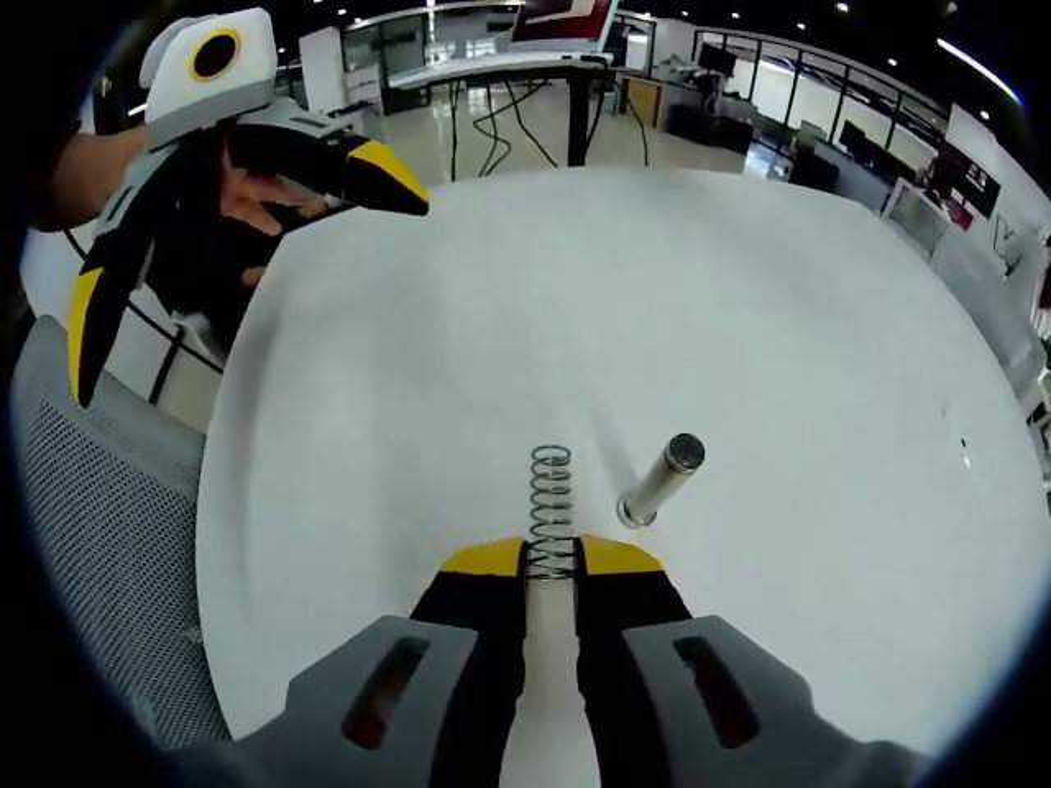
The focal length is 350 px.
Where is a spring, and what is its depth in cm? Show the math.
Location: (552, 485)
Endpoints: (531, 513), (572, 513)
Apparent span = 572 - 531 = 41 px
Physical span ≈ 1.7 cm
Distance from the camera = focal length * physical span / apparent span = 350 * 1.7 / 41 = 14.5 cm
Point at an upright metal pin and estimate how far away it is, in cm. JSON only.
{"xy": [662, 478], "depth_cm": 9.6}
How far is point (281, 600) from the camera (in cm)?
10.3
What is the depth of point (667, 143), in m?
3.165
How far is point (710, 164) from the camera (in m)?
2.831
